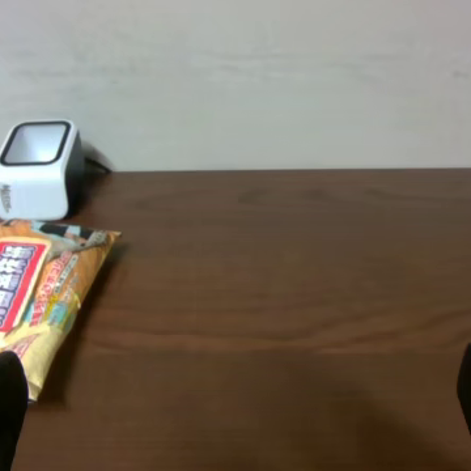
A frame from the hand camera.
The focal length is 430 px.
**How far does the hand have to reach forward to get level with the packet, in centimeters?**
18.1

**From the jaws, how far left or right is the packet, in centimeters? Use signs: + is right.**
-16.6

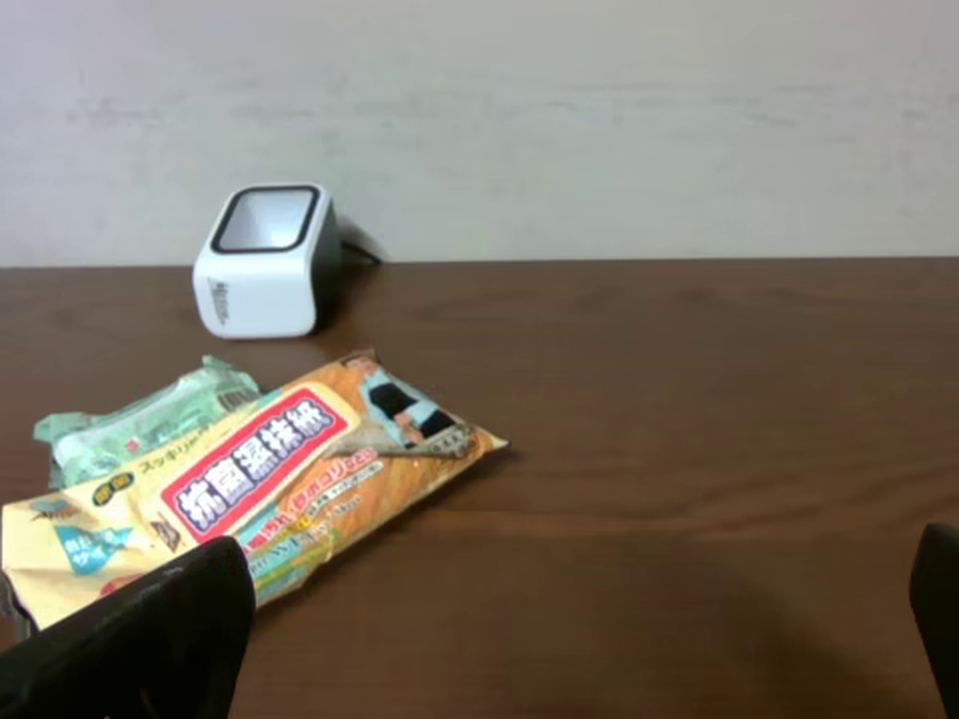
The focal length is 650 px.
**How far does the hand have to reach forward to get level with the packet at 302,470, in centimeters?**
17.8

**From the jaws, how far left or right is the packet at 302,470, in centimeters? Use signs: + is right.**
-12.5

